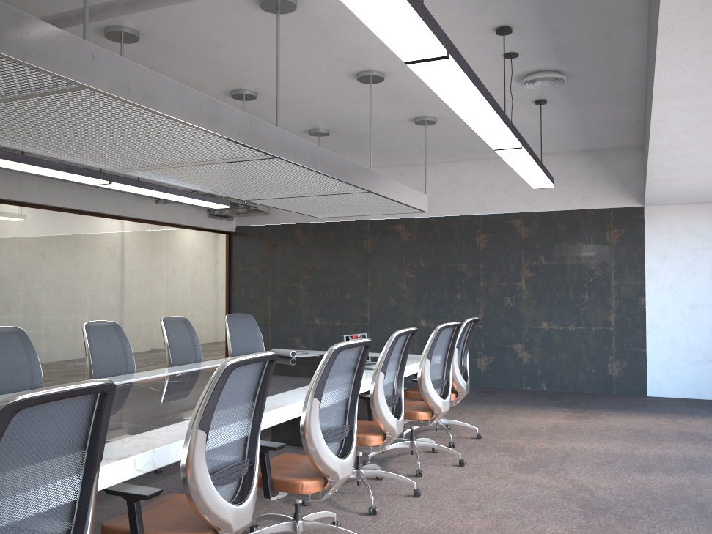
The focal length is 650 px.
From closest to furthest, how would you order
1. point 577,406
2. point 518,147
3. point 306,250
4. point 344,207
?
point 518,147 → point 344,207 → point 577,406 → point 306,250

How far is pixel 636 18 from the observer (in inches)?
183

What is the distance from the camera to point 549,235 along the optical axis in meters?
9.18

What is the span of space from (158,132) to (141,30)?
159 cm

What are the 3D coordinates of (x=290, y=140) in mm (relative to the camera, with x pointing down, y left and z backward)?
(-864, 444, -4442)

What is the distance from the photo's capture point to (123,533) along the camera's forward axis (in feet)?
8.47

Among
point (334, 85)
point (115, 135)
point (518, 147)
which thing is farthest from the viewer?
point (334, 85)

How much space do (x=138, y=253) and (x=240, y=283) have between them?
2287 mm

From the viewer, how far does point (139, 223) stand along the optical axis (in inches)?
367

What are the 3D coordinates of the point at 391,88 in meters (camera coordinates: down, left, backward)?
(-1.71, -0.34, -6.23)

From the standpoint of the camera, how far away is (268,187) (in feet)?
18.7

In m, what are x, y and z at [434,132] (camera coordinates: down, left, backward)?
(-1.65, -0.96, -7.95)

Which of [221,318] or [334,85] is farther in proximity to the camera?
[221,318]

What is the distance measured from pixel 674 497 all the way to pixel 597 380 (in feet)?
15.2

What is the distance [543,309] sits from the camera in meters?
9.18

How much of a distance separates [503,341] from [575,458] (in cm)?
402

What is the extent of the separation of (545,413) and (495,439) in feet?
5.12

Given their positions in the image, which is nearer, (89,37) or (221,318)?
(89,37)

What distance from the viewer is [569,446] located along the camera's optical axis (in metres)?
5.85

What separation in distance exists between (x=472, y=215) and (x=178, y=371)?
5.54 meters

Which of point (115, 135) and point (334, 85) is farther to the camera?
point (334, 85)

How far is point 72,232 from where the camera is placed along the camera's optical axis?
820 centimetres

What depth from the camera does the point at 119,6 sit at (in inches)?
157
